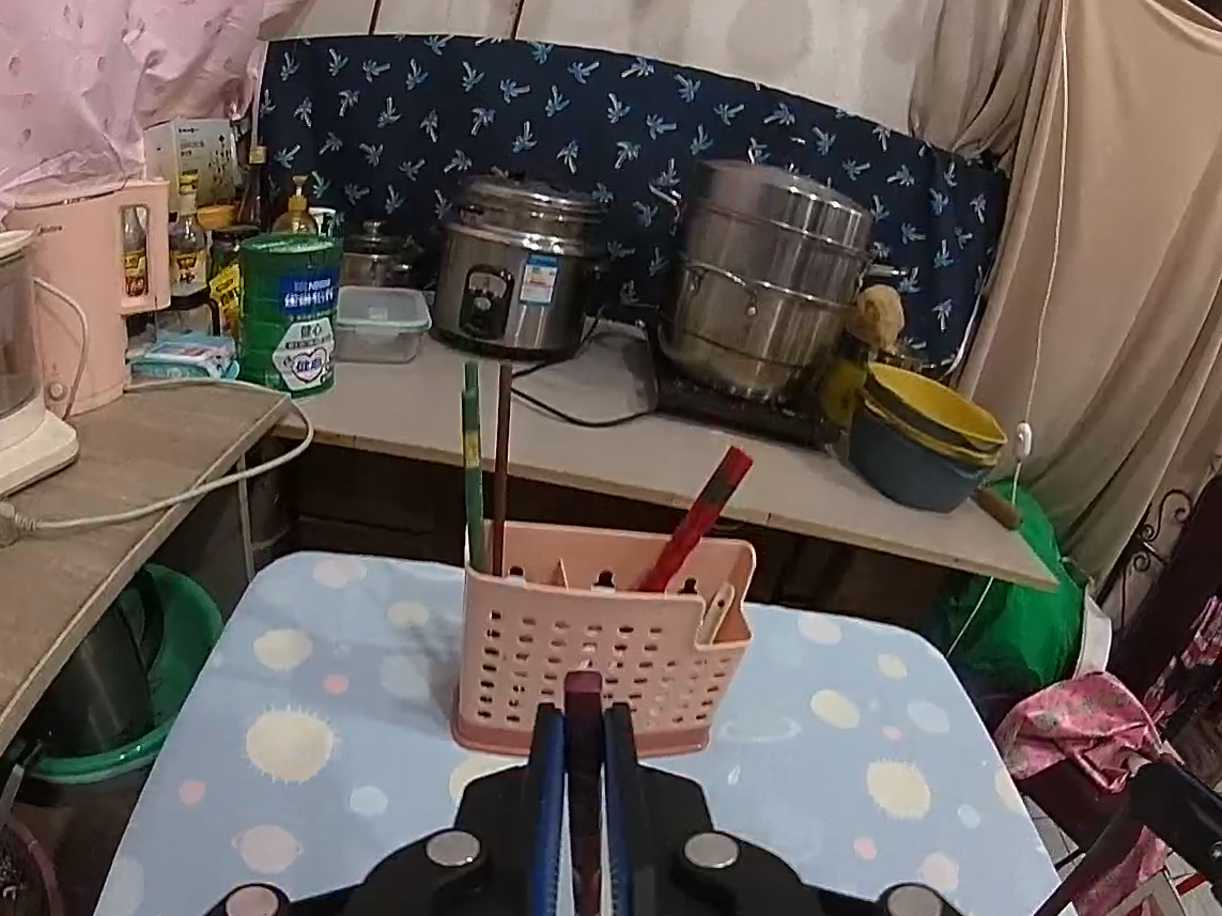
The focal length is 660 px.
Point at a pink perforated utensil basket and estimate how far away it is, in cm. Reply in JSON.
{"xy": [597, 650], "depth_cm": 38.7}
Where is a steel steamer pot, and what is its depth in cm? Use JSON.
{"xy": [770, 285], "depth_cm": 78.2}
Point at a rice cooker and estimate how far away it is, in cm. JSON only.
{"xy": [513, 280], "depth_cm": 87.0}
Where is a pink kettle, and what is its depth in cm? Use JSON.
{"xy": [94, 290], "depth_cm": 50.6}
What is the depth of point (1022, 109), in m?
0.825
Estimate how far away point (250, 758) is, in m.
0.377
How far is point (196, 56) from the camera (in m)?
0.694
